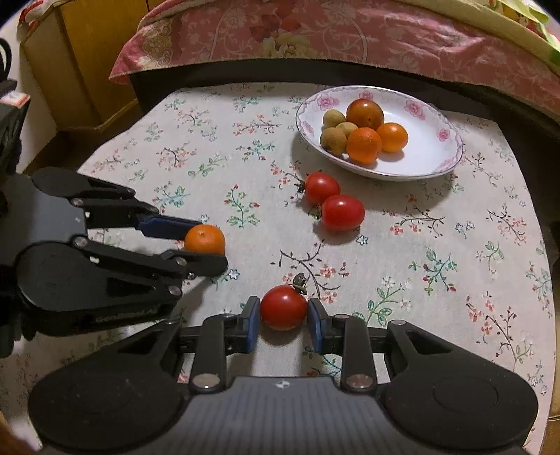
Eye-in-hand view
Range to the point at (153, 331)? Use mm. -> 80 mm
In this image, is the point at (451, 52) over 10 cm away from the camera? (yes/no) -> yes
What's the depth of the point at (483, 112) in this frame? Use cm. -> 26.4 cm
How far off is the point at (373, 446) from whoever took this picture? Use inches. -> 1.4 in
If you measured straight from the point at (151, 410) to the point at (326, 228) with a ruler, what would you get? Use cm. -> 18.7 cm
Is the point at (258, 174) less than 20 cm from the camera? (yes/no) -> no
